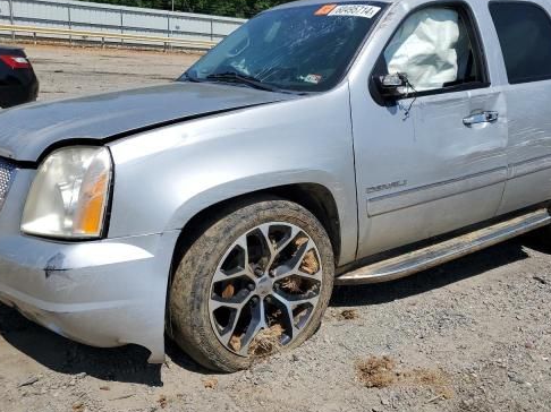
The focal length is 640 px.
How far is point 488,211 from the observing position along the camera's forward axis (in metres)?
4.05

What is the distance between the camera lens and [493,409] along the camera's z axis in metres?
2.89

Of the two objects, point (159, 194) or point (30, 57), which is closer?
point (159, 194)

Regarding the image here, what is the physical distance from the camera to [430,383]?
3088 mm

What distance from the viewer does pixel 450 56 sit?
380 cm

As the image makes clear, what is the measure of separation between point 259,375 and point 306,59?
67.9 inches

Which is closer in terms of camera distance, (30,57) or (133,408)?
(133,408)

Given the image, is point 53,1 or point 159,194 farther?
point 53,1

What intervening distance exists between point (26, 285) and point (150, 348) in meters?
0.58

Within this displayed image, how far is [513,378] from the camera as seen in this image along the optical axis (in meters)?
3.13

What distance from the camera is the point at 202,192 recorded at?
2.78m

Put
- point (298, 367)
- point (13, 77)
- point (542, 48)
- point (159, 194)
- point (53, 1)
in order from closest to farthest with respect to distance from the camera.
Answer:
point (159, 194)
point (298, 367)
point (542, 48)
point (13, 77)
point (53, 1)

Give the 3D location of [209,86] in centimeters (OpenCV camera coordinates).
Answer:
(-38, -69, 372)

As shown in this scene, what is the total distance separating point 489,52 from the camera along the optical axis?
3.90 meters

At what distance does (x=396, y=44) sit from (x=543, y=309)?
1885mm

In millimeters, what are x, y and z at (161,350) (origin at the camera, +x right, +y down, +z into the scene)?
(-497, 632, 2842)

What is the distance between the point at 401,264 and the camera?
11.8 feet

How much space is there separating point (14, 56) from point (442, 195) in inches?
289

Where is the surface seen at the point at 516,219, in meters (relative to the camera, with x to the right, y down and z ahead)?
(1.67, 0.09, 4.38)

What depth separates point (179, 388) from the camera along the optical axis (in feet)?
9.92

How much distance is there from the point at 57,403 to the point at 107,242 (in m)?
0.80

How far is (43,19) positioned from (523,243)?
31.3 metres

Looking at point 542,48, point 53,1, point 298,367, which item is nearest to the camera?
point 298,367
